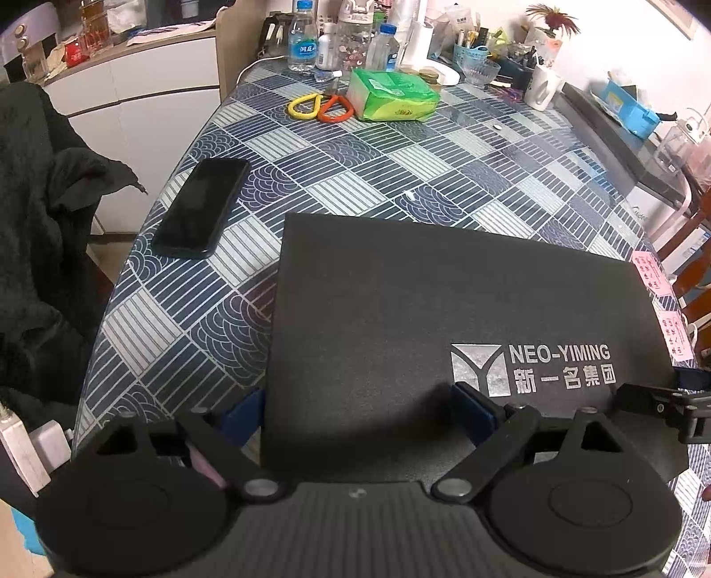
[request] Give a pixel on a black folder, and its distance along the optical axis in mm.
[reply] column 445, row 303, 175 millimetres
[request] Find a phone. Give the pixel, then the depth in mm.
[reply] column 202, row 207, 336 millimetres
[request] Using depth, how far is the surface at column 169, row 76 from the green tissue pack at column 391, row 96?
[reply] Around 585 millimetres.
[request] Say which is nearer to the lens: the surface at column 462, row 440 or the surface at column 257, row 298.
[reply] The surface at column 462, row 440.
